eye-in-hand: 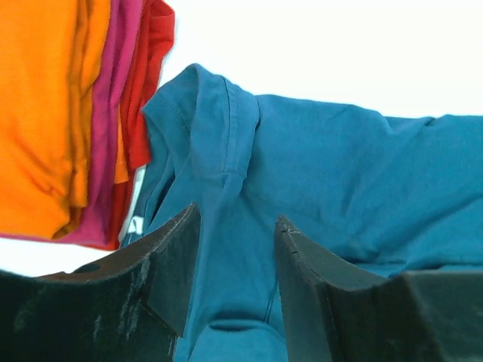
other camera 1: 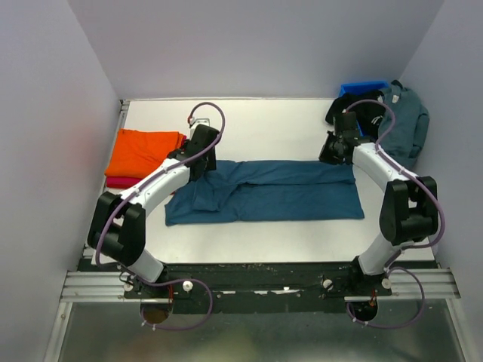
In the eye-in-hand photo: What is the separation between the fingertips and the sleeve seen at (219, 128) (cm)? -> 7.9 cm
